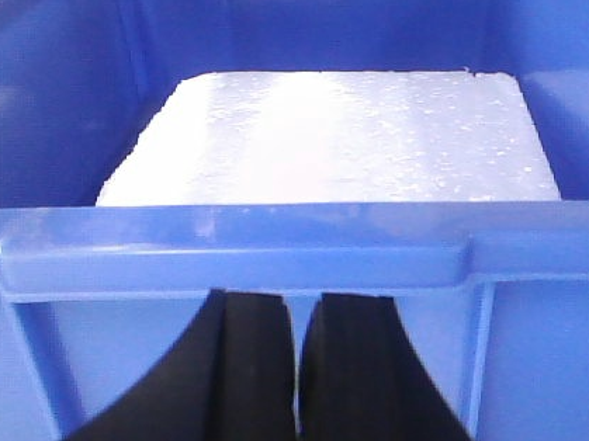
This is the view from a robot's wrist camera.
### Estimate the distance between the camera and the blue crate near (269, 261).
about 16.9 cm

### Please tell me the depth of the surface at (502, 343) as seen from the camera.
about 21.0 cm

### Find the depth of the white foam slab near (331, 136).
about 42.0 cm

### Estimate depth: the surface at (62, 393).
about 22.8 cm

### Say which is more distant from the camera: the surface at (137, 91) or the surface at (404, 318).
the surface at (137, 91)

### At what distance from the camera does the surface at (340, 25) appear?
about 60.0 cm

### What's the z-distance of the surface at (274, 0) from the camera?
about 59.5 cm

